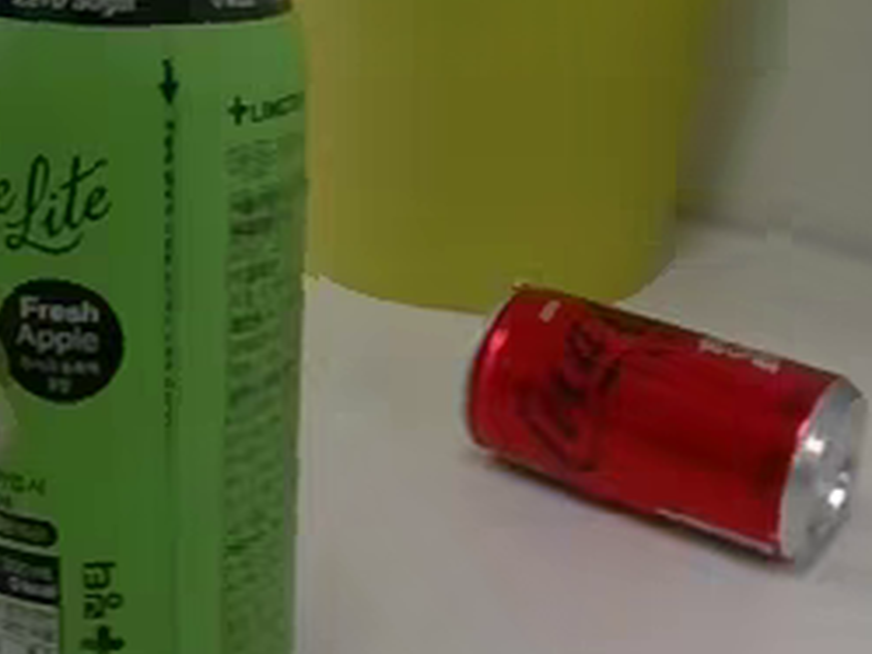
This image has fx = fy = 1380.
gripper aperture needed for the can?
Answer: 5.2 cm
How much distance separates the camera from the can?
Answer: 37.9 cm
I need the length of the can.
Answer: 11.3 cm
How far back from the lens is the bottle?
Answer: 20.0 cm
